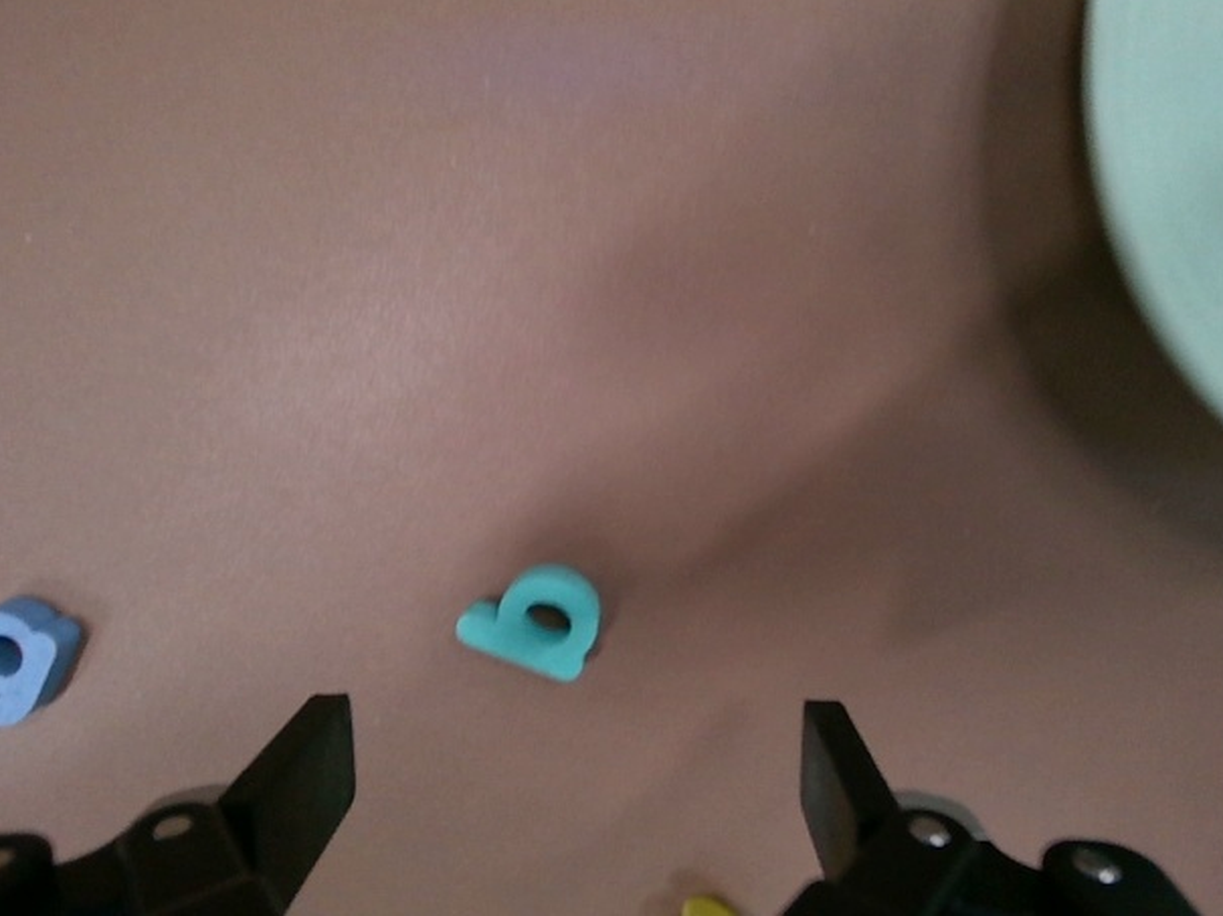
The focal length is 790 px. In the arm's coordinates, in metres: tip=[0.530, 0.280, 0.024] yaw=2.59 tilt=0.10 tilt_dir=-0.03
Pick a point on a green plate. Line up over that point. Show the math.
Green plate: at (1181, 57)
Going straight down, the gripper lands at: (601, 654)
Error right in the image ≈ 0.119 m
Error up in the image ≈ 0.132 m
Image right, in the arm's axes = (cos(yaw), sin(yaw)) = (cos(2.59), sin(2.59)) = (-0.852, 0.524)
Image up, in the arm's axes = (-sin(yaw), cos(yaw)) = (-0.524, -0.852)
Move = error right × image right + error up × image up = 0.119 × (-0.852, 0.524) + 0.132 × (-0.524, -0.852) = (-0.171, -0.050) m
Target = tip + move = (0.530, 0.280) + (-0.171, -0.050) = (0.359, 0.230) m
Length of the move = √((-0.171)² + (-0.050)²) = 0.178 m
Lined up before moving (within 0.02 m)? 0.178 ≥ 0.02, so no
